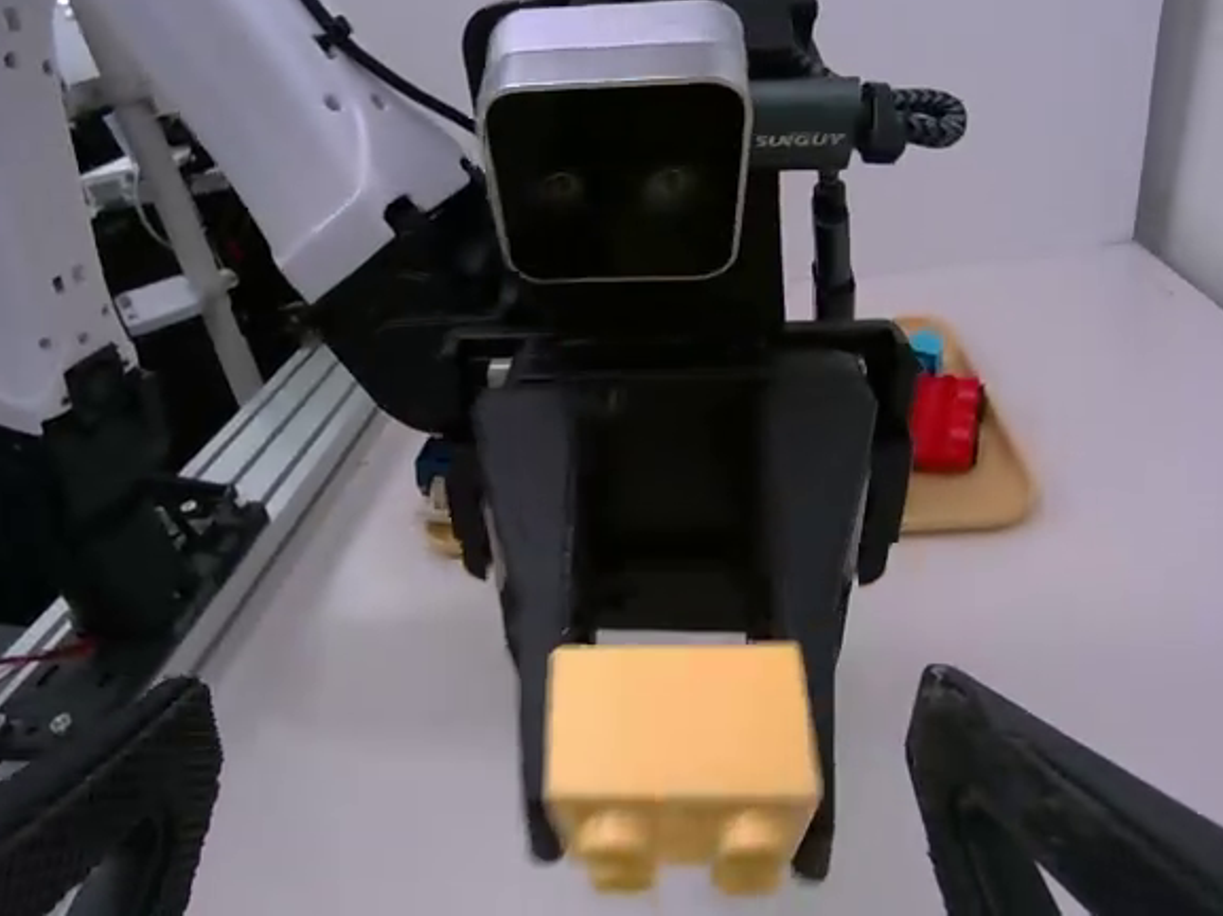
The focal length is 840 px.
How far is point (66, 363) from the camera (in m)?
0.377
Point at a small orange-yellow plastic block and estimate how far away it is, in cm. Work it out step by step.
Pixel: (683, 747)
Opposite edges: (545, 768), (819, 768)
Size in the image = 819 - 545 = 274 px
True size ~ 3.2 cm
Depth = focal length * true size / size in the image = 840 * 3.2 / 274 = 9.8 cm
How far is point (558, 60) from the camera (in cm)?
12.7
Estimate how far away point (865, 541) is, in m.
0.192
